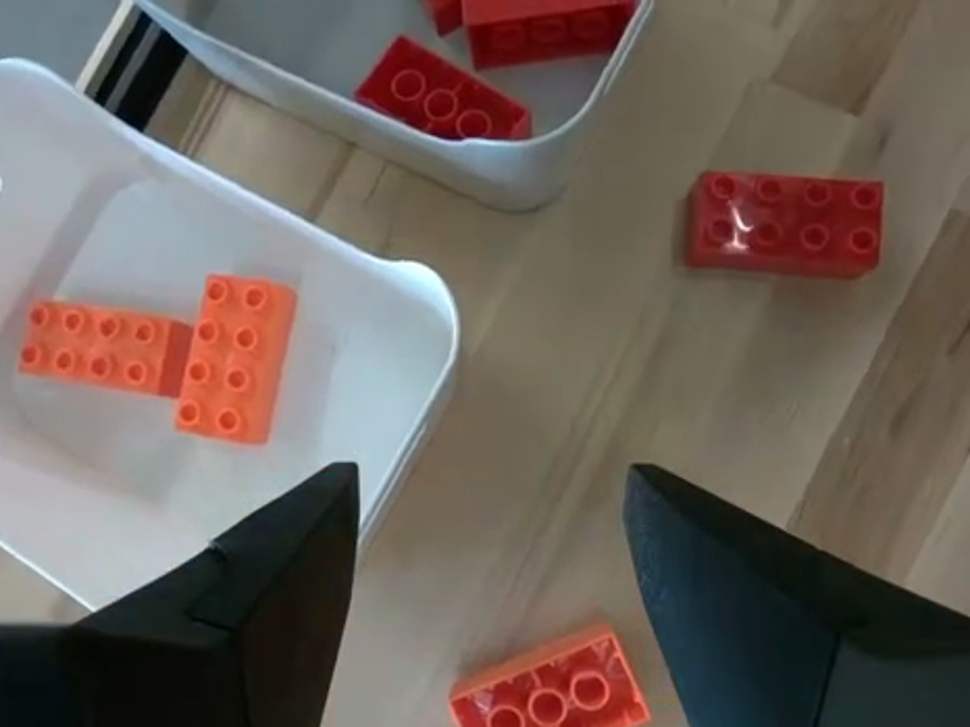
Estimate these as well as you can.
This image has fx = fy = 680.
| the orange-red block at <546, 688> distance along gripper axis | 8.7 cm. |
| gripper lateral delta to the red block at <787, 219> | Right 11.4 cm. |
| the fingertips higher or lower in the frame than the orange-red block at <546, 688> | Higher. |
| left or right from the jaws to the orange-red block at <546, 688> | Right. |
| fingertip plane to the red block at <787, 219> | 15.0 cm. |
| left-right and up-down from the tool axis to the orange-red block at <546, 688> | Right 2.6 cm, down 12.5 cm. |
